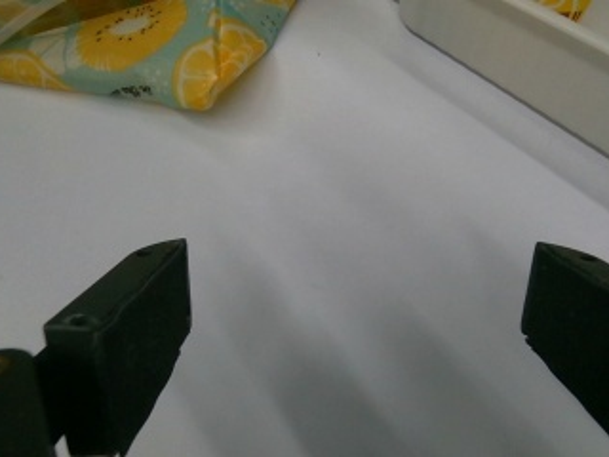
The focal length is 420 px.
Along the camera's viewing axis, point (297, 229) is 147 mm out.
The range offset of point (69, 120) beyond point (254, 214) is 28 mm.
Measured from the camera, the cloth located at (101, 48) is 165 mm away.
Point (143, 198) has a depth from the camera of 158 mm.
Measured from the camera, point (349, 113) is 169 mm away.
